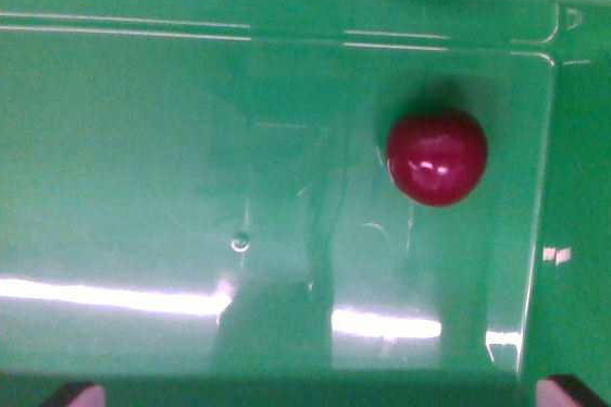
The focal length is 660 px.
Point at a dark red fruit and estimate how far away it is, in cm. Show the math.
Pixel: (435, 151)
Opposite edges: (387, 167), (486, 152)
Span in pixels = √((486 − 387)² + (167 − 152)²) = 100 px
Physical span ≈ 5.0 cm
Distance = focal length × physical span / span in pixels = 660 × 5.0 / 100 = 33.0 cm
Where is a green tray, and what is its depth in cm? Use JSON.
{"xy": [196, 233], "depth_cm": 37.5}
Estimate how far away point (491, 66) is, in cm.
36.7
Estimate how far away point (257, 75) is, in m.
0.361
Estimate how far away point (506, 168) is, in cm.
37.8
